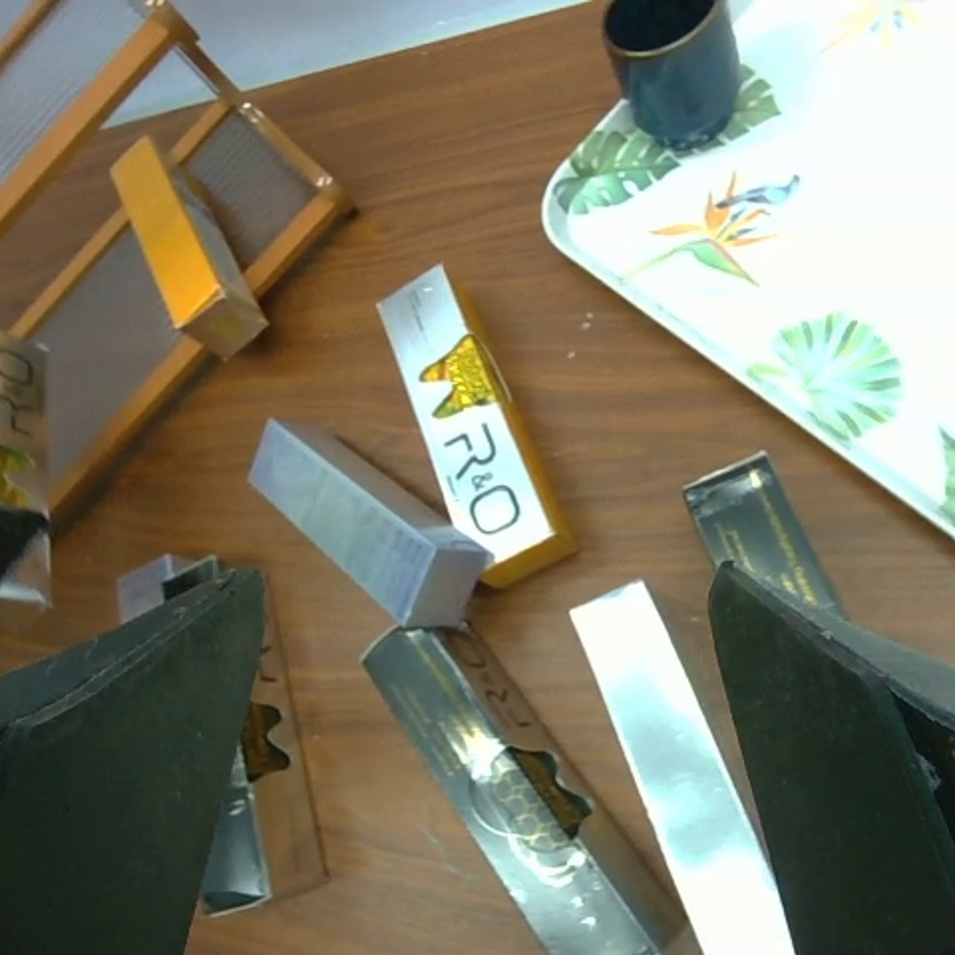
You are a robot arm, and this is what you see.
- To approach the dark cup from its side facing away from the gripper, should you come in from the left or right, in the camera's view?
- Right.
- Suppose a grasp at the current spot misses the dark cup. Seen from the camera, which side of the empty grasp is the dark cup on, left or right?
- Right.
